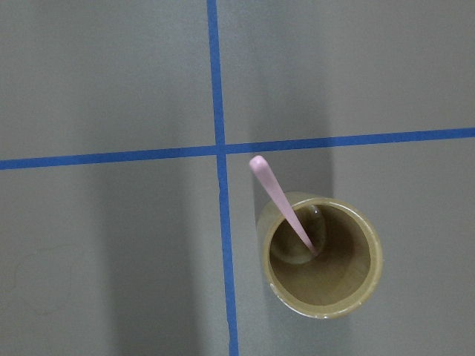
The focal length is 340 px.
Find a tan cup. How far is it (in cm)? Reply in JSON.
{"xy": [325, 285], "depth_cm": 27.4}
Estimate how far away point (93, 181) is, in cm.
36.0
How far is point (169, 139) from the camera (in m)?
0.359
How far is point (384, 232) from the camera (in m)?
0.357
